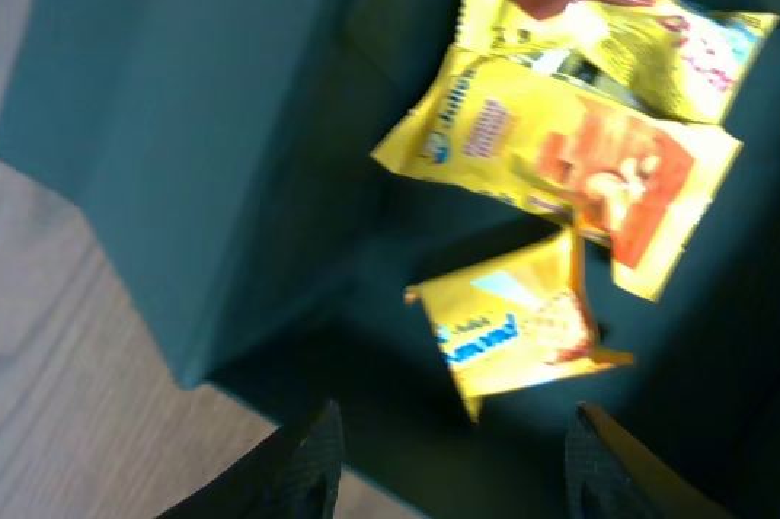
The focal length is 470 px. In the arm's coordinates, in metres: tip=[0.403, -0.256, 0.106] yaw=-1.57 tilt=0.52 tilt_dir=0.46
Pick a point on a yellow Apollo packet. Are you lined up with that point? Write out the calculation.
Yellow Apollo packet: at (507, 307)
Where the gripper would land: (503, 348)
Error right in the image ~ 0.001 m
Error up in the image ~ 0.015 m
Image right, in the arm's axes = (cos(yaw), sin(yaw)) = (cos(-1.57), sin(-1.57)) = (0.001, -1.000)
Image up, in the arm's axes = (-sin(yaw), cos(yaw)) = (1.000, 0.001)
Move = error right * image right + error up * image up = 0.001 * (0.001, -1.000) + 0.015 * (1.000, 0.001) = (0.015, -0.001) m
New position = tip + move = (0.403, -0.256) + (0.015, -0.001) = (0.418, -0.257) m
Distance to move = sqrt(0.015**2 + (-0.001)**2) = 0.015 m
Lined up (within 0.02 m)? 0.015 < 0.02, so yes
